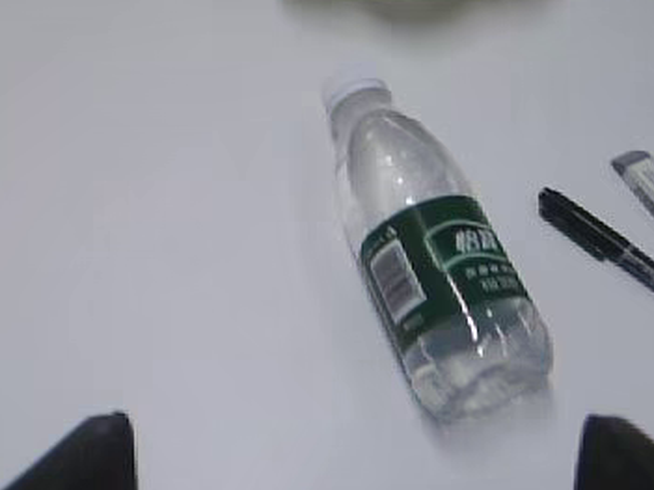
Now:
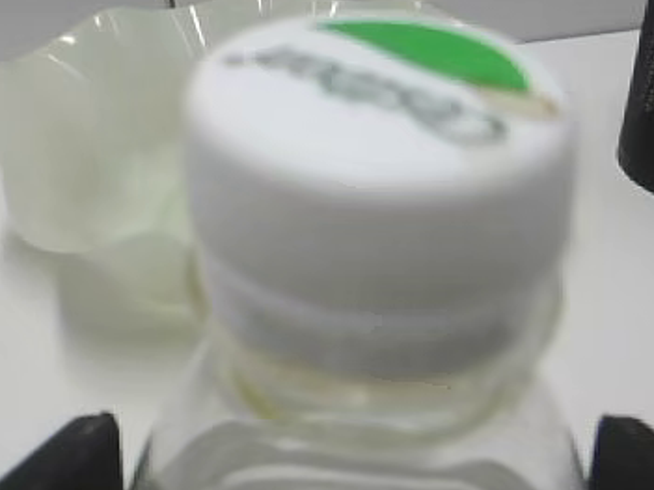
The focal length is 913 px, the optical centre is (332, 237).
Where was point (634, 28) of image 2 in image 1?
out of view
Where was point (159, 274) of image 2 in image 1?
out of view
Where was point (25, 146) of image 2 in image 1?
out of view
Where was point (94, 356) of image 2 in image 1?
[299, 5]
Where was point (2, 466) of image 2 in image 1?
[262, 64]
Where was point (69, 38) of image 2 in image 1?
out of view
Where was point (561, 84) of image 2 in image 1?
out of view
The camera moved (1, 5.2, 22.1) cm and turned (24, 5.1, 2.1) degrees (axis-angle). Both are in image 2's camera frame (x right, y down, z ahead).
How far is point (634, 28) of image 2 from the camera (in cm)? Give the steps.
Same point in image 1: out of view, so can't triangulate
Estimated depth: about 51.3 cm
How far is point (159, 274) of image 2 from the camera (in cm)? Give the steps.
Same point in image 1: out of view, so can't triangulate
Estimated depth: about 27.0 cm
